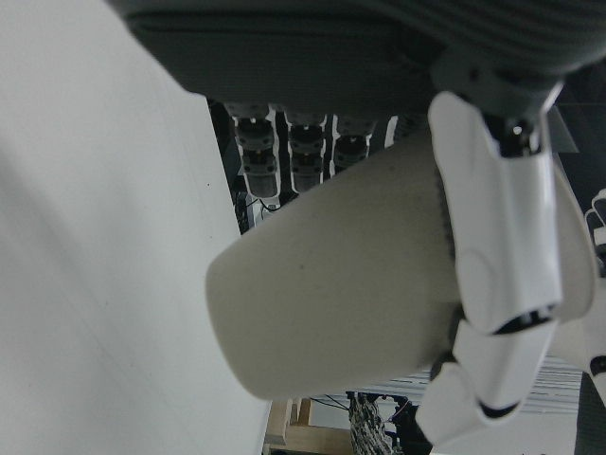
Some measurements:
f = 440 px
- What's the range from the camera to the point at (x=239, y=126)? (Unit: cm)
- I'd estimate 16.4 cm.
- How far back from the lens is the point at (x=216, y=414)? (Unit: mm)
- Maybe 805 mm.
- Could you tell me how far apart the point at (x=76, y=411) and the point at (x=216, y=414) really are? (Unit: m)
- 0.438 m or so.
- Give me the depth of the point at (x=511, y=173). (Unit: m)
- 0.073 m, roughly.
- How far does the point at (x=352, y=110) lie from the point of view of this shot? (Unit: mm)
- I'd estimate 95 mm.
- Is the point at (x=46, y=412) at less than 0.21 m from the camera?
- no
